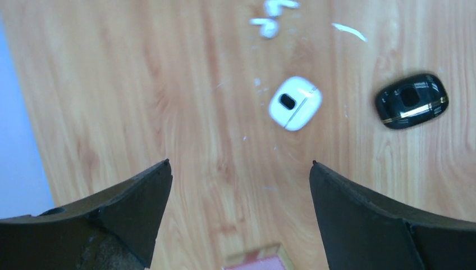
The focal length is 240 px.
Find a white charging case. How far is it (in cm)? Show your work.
Position in the image: (296, 100)
Edge pixels: (279, 124), (310, 82)
Size in the image = √((310 − 279)² + (124 − 82)²) = 52 px
True size ≈ 5.4 cm
Distance = focal length × true size ÷ size in the image = 240 × 5.4 ÷ 52 = 24.9 cm
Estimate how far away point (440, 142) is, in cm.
22.5
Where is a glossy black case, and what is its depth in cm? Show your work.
Position in the image: (412, 101)
Edge pixels: (402, 79), (420, 123)
Size in the image = √((420 − 402)² + (123 − 79)²) = 48 px
True size ≈ 4.2 cm
Distance = focal length × true size ÷ size in the image = 240 × 4.2 ÷ 48 = 21.0 cm
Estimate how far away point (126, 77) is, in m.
0.356
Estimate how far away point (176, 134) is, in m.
0.343
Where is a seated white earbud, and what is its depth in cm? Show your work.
Position in the image: (270, 26)
Edge pixels: (264, 18), (264, 36)
Size in the image = 36 − 18 = 18 px
True size ≈ 2.0 cm
Distance = focal length × true size ÷ size in the image = 240 × 2.0 ÷ 18 = 26.7 cm
